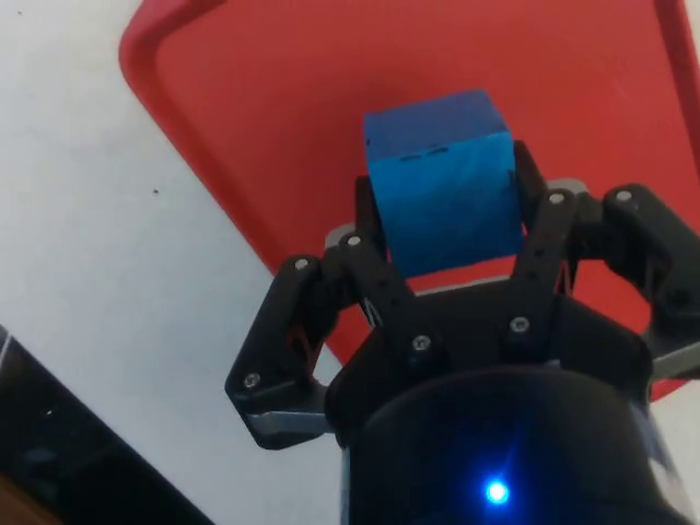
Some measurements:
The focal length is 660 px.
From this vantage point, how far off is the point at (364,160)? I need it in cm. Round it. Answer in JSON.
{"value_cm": 38}
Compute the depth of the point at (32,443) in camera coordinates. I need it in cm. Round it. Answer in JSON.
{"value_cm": 158}
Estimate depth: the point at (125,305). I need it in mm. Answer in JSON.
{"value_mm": 456}
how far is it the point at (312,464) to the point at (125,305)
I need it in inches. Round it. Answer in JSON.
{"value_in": 8}
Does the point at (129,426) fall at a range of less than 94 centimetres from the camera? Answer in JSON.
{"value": true}
